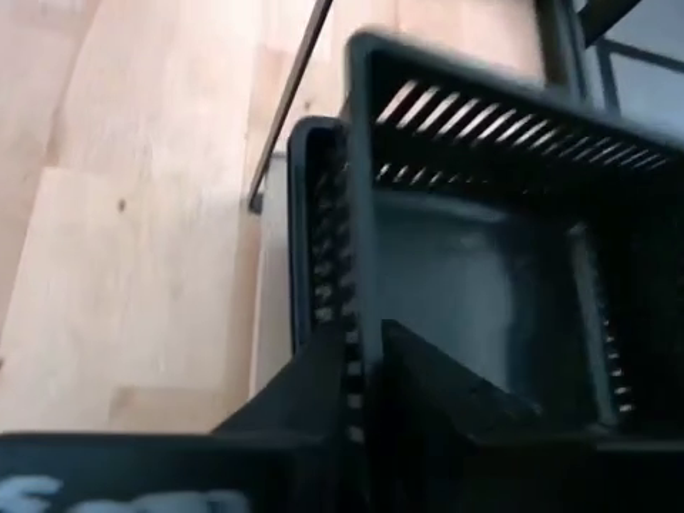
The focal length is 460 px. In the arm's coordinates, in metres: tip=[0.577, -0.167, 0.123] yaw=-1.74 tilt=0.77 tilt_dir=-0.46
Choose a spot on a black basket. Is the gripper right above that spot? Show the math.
Black basket: pixel (490, 168)
Where the gripper would land: (270, 387)
Error right in the picture ≈ 0.070 m
Error up in the picture ≈ 0.077 m
Picture right, in the arm's axes = (cos(yaw), sin(yaw)) = (cos(-1.74), sin(-1.74)) = (-0.168, -0.986)
Picture up, in the arm's axes = (-sin(yaw), cos(yaw)) = (0.986, -0.168)
Move = error right · picture right + error up · picture up = 0.070 · (-0.168, -0.986) + 0.077 · (0.986, -0.168) = (0.064, -0.082) m
Goal = tip + move = (0.577, -0.167) + (0.064, -0.082) = (0.641, -0.249) m
Length of the move = √(0.064² + (-0.082)²) = 0.104 m
Lined up (within 0.02 m)? 0.104 ≥ 0.02, so no
